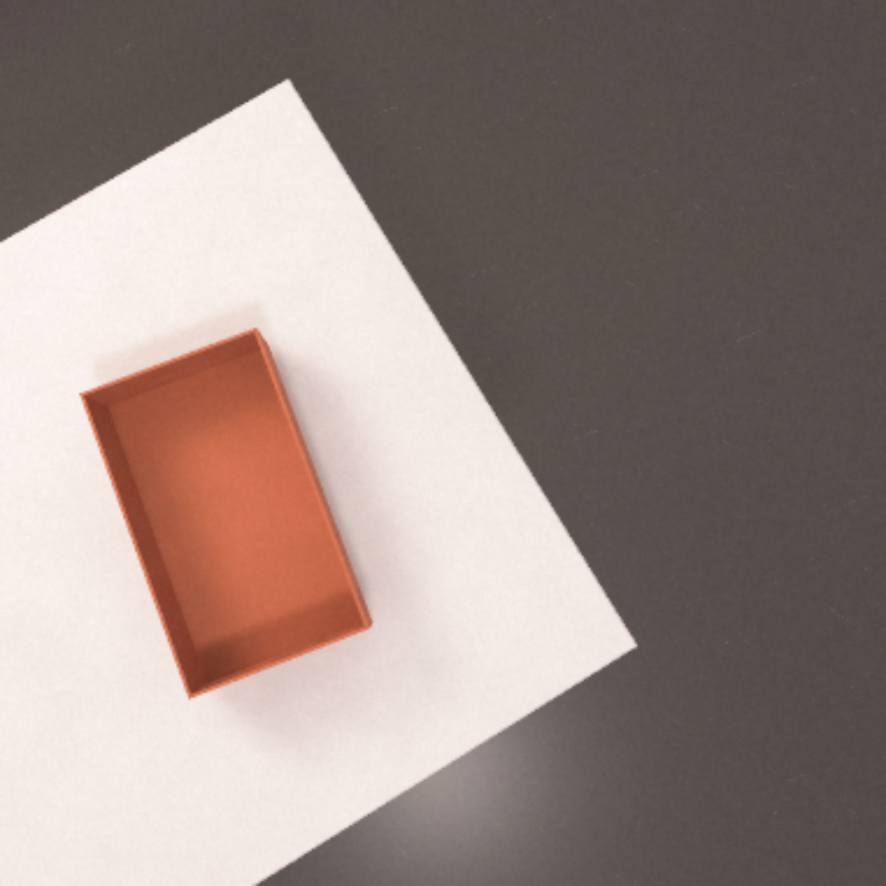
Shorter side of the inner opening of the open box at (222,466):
13.9 cm
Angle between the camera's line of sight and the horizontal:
84°
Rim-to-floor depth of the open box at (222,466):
6.3 cm
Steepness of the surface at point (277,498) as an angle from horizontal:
0°
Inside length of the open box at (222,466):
24.2 cm
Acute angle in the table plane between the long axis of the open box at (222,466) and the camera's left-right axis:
69°
